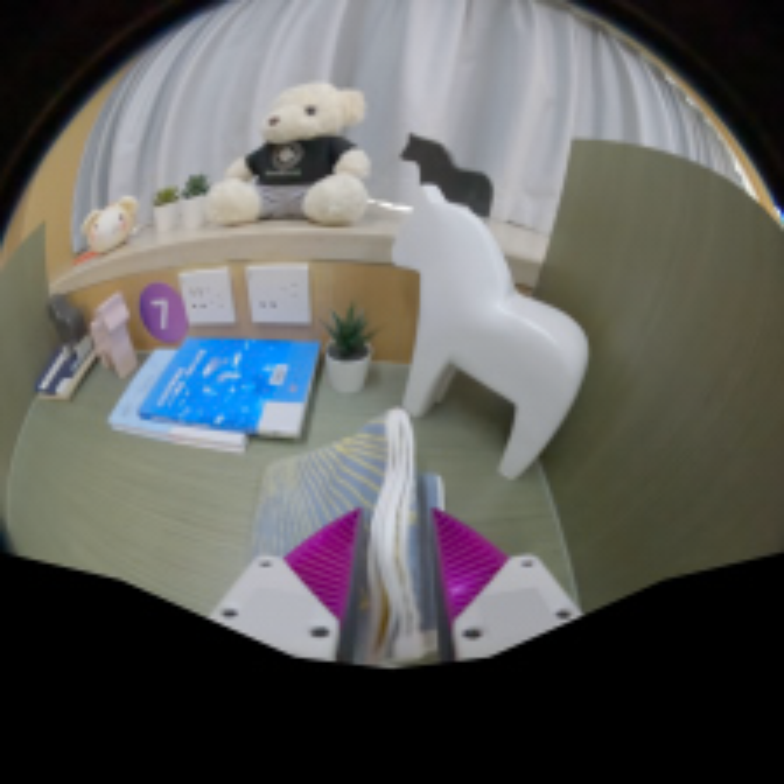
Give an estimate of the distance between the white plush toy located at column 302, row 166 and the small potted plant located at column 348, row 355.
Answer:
28.2 cm
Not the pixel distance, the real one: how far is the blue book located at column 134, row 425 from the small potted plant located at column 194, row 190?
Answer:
38.2 cm
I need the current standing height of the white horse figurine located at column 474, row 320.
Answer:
24.6 cm
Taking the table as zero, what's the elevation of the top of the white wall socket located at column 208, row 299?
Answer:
14.4 cm
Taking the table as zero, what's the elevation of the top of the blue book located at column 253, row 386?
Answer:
3.2 cm
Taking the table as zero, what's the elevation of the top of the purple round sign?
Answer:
12.3 cm
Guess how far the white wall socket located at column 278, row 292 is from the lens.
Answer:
37.6 cm
